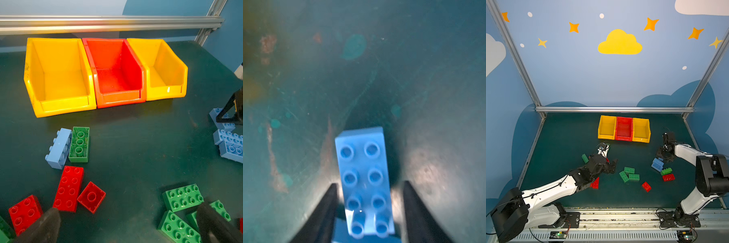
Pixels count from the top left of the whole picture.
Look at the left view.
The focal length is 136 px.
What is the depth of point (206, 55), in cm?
58.0
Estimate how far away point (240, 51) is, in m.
0.538
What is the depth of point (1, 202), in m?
0.205
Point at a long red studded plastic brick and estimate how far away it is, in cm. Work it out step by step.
Position in the image: (69, 189)
Edge pixels: (58, 186), (79, 190)
Size in pixels = √((79 − 58)² + (190 − 186)²) = 21 px
Real size ≈ 3.4 cm
Depth = focal length × real size / size in pixels = 136 × 3.4 / 21 = 22.0 cm
